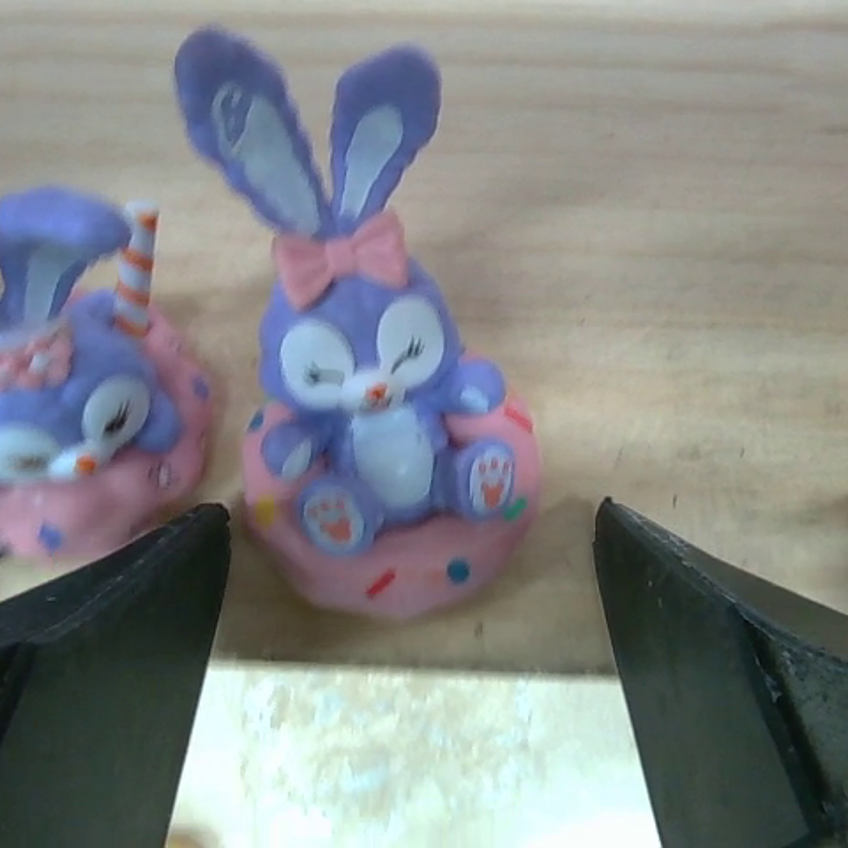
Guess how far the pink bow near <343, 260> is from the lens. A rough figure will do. 114 millimetres
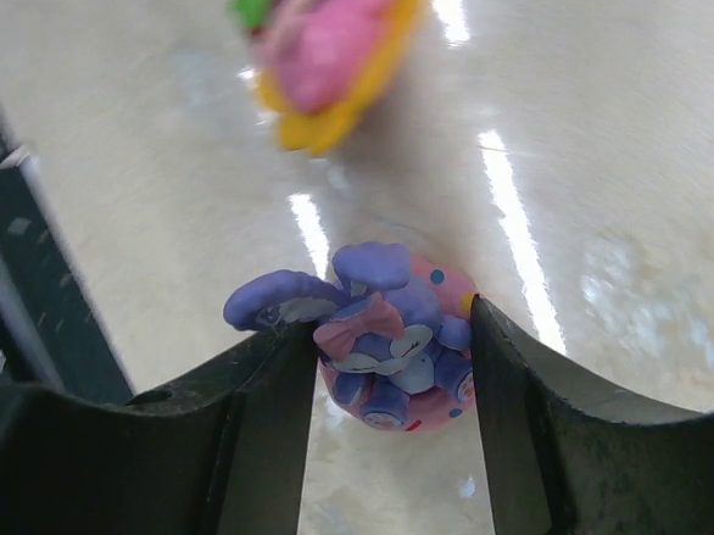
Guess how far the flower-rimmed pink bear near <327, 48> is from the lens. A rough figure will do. 105 millimetres
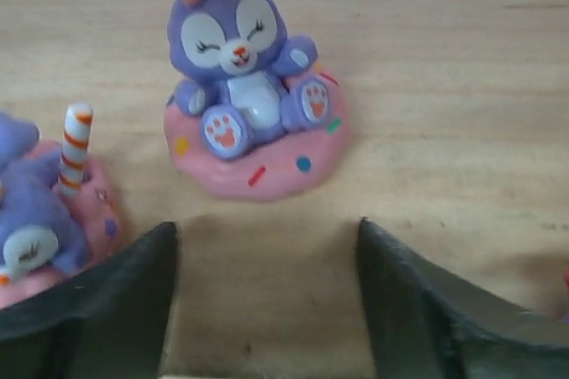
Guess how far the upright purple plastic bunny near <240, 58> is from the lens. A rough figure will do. 142 millimetres
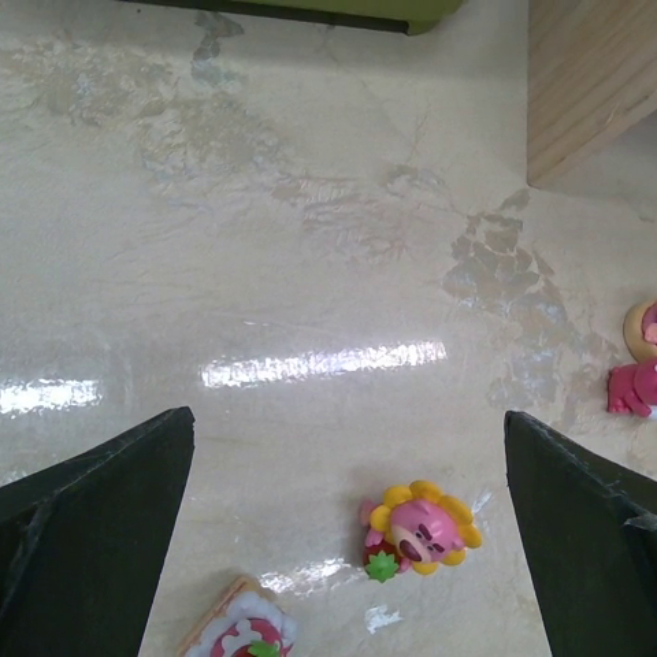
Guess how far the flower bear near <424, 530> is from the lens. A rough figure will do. 272 millimetres
